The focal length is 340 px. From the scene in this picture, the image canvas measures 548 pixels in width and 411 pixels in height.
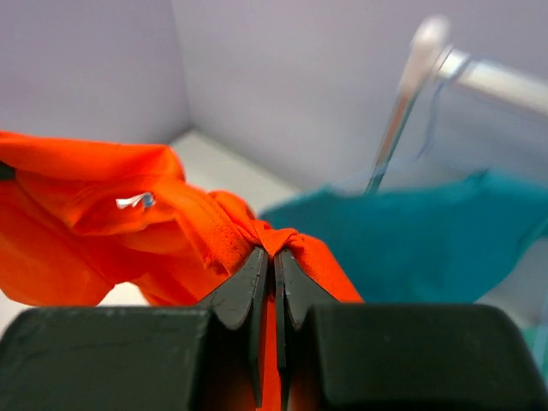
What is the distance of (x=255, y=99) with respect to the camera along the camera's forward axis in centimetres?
77.7

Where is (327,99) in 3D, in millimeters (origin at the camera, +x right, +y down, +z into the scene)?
(109, -201, 649)

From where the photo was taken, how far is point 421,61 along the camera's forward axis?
1.060 ft

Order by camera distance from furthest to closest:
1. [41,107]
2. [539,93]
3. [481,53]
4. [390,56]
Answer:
1. [41,107]
2. [390,56]
3. [481,53]
4. [539,93]

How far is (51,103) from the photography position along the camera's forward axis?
0.673 m

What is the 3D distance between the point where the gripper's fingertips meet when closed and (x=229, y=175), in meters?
0.746

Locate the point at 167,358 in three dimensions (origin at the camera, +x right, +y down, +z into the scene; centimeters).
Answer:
(-0.9, 1.4, 3.0)

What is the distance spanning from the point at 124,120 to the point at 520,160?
2.673 feet

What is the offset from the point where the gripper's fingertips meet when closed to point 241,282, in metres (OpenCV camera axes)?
(-0.008, 0.002, -0.053)

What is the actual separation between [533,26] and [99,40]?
0.736 meters

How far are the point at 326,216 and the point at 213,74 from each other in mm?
534

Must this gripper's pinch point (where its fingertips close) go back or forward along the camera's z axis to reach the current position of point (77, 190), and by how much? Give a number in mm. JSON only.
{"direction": "forward", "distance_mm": 84}

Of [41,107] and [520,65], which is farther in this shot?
[41,107]

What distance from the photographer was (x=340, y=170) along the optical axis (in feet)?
2.423

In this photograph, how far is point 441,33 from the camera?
1.024ft

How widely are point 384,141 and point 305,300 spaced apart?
36.9cm

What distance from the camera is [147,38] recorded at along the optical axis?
0.771 m

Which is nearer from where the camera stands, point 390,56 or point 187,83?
point 390,56

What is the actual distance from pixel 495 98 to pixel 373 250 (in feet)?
0.894

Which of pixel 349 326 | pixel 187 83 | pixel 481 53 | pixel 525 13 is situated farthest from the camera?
pixel 187 83

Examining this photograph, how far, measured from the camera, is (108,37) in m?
0.699

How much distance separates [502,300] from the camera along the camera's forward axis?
2.119 feet

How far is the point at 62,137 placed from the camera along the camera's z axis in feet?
2.376

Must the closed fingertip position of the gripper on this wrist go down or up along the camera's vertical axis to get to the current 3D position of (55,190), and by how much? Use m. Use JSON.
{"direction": "up", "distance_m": 0.030}

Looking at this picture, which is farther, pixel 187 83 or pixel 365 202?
pixel 187 83

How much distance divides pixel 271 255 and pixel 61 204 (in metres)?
0.184

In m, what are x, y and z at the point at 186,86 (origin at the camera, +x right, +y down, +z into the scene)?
(-0.233, -0.324, 0.923)
